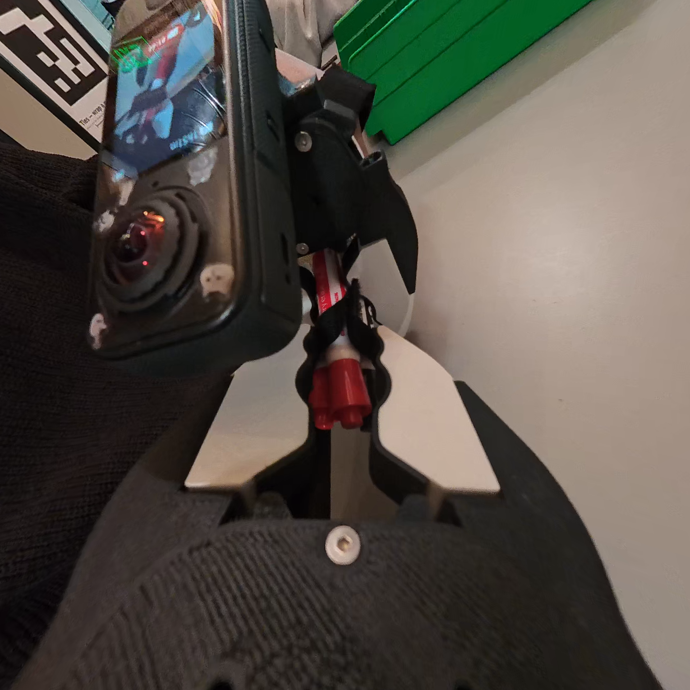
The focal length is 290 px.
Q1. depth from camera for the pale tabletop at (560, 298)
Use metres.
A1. Depth: 0.174 m.

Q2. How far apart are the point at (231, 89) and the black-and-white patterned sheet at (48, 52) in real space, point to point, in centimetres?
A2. It's about 93.2 cm.

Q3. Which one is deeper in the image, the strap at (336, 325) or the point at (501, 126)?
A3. The more distant is the point at (501, 126).

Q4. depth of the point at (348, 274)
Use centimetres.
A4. About 15.2 cm from the camera.

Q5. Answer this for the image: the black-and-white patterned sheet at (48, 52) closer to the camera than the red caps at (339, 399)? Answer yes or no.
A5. no

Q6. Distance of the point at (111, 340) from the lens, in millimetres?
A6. The camera is 64 mm from the point at (111, 340).

